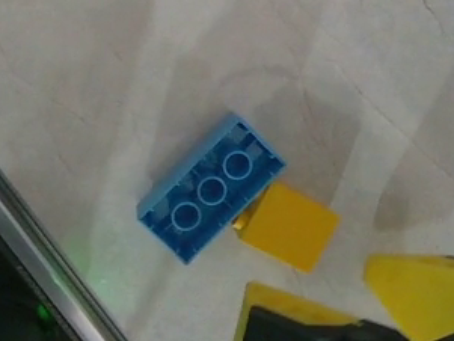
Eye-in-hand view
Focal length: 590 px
Which side of the yellow lego located at (288,225) needs a block so the blue lego located at (213,187) can't slide sideways into it, right or left, from the camera's view? -> left
If you extend the line from the blue lego located at (213,187) through the yellow lego located at (288,225) beyond the yellow lego located at (288,225), does it keep heading left or right horizontally? -> right
